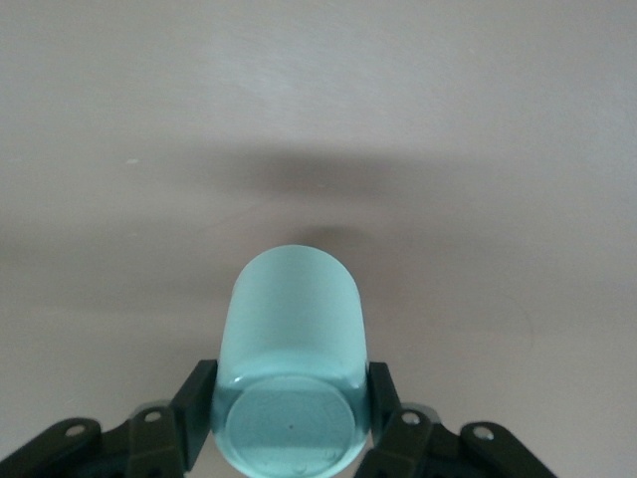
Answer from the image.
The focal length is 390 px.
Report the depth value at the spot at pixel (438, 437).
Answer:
11.1 centimeters
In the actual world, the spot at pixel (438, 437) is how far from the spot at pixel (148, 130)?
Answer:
26.8 centimeters
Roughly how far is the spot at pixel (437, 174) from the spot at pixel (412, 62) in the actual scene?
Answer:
8.2 centimeters
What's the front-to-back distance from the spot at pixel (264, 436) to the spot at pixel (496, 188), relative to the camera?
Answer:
15.8 centimeters
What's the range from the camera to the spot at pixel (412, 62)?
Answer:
26.7 centimeters
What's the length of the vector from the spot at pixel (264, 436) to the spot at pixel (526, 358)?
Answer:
28.7 centimeters
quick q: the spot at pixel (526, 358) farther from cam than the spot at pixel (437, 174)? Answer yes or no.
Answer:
yes
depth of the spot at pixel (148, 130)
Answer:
27.8 centimeters
